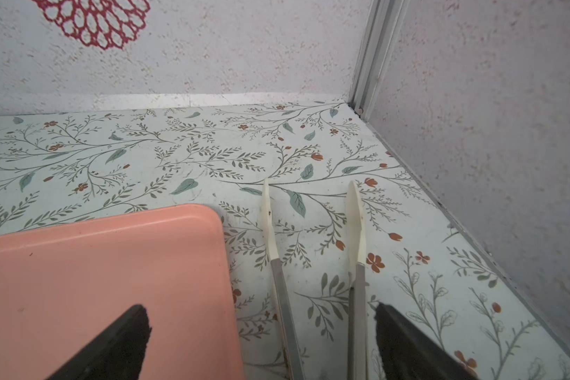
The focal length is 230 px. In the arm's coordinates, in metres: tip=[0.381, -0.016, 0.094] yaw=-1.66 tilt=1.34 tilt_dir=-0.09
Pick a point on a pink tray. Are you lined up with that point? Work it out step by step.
Pink tray: at (29, 291)
Going straight down, the gripper lands at: (261, 378)
Gap right in the image ≈ -0.179 m
Gap up in the image ≈ 0.050 m
Image right, in the arm's axes = (cos(yaw), sin(yaw)) = (cos(-1.66), sin(-1.66)) = (-0.089, -0.996)
Image up, in the arm's axes = (-sin(yaw), cos(yaw)) = (0.996, -0.089)
Move = gap right × image right + gap up × image up = -0.179 × (-0.089, -0.996) + 0.050 × (0.996, -0.089) = (0.066, 0.174) m
Target = tip + move = (0.381, -0.016) + (0.066, 0.174) = (0.447, 0.158) m
Distance to move = √(0.066² + 0.174²) = 0.186 m
Lined up (within 0.02 m)? 0.186 ≥ 0.02, so no
